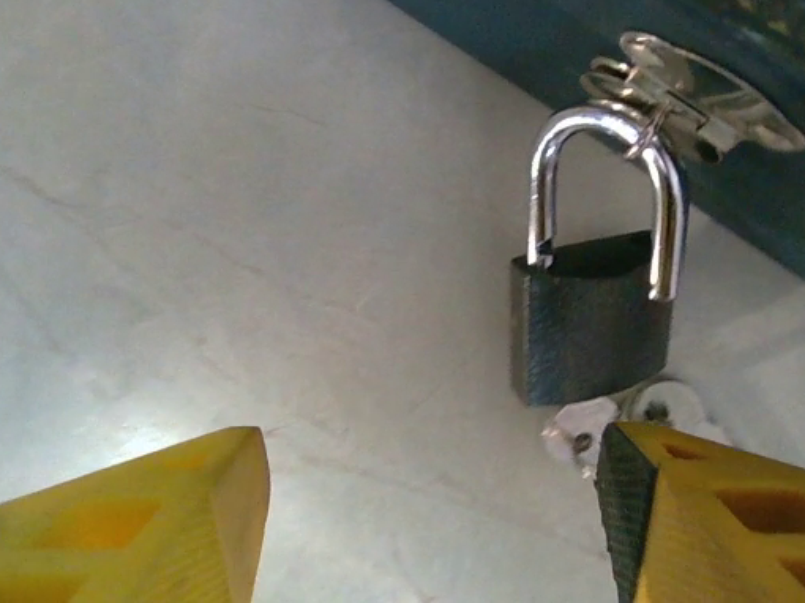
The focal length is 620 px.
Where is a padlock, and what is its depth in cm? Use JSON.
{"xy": [591, 302], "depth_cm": 10.8}
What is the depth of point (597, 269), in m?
0.109
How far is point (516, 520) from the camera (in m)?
0.133
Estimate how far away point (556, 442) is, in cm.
13.2
